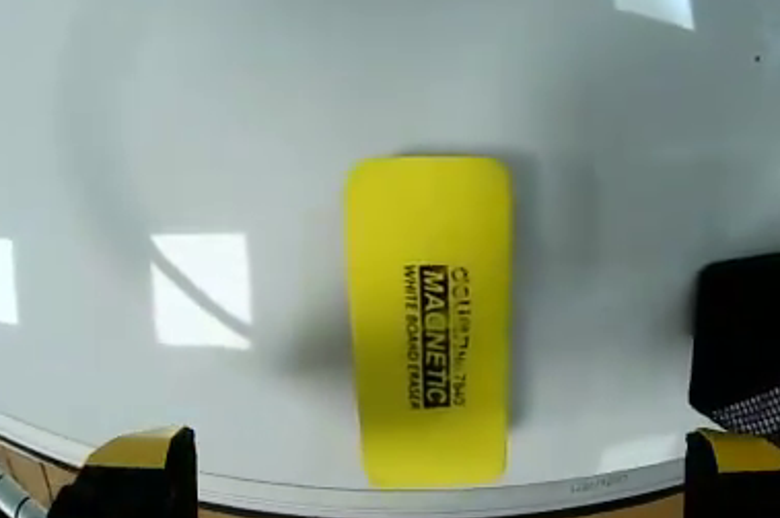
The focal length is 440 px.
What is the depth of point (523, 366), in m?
0.161
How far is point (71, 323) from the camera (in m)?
0.139
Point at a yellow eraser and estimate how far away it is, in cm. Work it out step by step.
Location: (427, 214)
Endpoints: (352, 322), (509, 322)
Size in the image = 509 − 352 = 157 px
Actual size ≈ 4.7 cm
Depth = focal length × actual size ÷ size in the image = 440 × 4.7 ÷ 157 = 13.2 cm
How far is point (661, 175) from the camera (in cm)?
16.0
